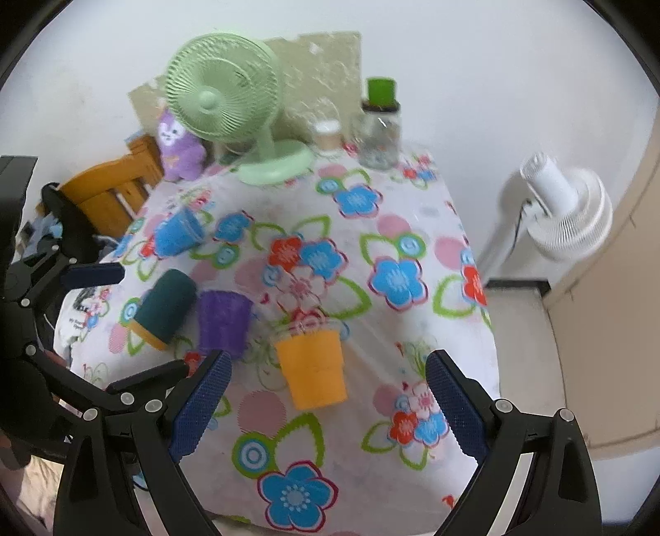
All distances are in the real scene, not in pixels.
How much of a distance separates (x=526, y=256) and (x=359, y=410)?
3.541 ft

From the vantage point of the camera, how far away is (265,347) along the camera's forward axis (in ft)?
0.97

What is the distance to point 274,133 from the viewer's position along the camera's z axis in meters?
0.54

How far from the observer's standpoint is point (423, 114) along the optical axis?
1.542ft

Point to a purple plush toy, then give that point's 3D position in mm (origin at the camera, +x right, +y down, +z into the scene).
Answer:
(180,146), at (-346, -316, 458)

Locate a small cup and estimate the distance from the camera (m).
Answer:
(328,136), 0.473 m

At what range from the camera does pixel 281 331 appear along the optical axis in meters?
0.31

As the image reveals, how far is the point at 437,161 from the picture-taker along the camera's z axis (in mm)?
576

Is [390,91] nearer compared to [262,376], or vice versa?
[262,376]

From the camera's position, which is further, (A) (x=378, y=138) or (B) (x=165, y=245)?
(A) (x=378, y=138)

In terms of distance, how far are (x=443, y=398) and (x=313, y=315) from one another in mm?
233

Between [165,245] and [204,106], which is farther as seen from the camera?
[165,245]

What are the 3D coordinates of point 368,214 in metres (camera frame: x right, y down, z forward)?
(0.067, -0.111, 0.402)

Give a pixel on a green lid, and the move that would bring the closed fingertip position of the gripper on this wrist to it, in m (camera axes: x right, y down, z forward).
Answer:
(381,92), offset (0.091, -0.362, 0.210)

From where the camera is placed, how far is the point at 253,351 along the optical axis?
294 mm

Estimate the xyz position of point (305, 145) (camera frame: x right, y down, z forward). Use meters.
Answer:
(-0.052, -0.310, 0.516)

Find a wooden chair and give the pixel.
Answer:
(111, 194)

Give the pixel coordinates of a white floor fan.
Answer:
(565, 215)

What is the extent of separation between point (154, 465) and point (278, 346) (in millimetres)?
191

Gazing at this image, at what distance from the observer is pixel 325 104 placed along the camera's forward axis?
18.65 inches

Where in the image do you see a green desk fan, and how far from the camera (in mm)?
(231, 107), 299 mm

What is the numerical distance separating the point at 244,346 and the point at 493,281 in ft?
3.87

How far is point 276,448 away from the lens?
23.0cm
